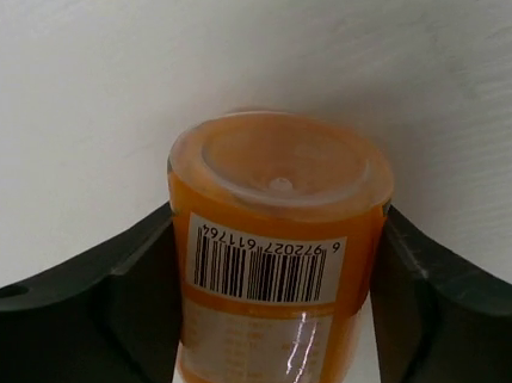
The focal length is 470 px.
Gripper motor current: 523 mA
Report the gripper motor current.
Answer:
523 mA
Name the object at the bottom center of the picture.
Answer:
It is an orange plastic bottle or container, seen from one end, with a barcode on its label.
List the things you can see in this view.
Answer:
An orange container with a barcode label, two dark gripper fingers, and a plain pale surface.
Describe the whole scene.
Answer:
Two dark gripper fingers are on either side of an orange container that has a white barcode label on its side. The background is a plain, pale grey surface. The picture is slightly blurry and dimly lit.
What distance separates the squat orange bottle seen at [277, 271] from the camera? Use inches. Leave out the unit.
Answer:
4.0
